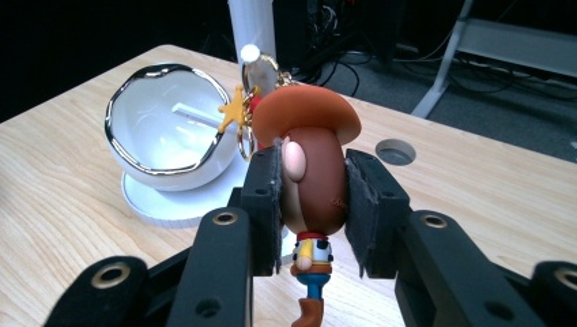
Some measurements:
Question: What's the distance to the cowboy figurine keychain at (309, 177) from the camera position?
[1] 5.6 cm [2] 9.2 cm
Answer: [2] 9.2 cm

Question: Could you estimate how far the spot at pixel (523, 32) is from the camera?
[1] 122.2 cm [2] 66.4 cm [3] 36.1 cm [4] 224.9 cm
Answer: [1] 122.2 cm

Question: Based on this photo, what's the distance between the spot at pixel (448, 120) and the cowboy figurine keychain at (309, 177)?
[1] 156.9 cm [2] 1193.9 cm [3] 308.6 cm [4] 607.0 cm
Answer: [1] 156.9 cm

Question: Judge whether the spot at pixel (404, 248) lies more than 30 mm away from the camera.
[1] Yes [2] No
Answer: [1] Yes

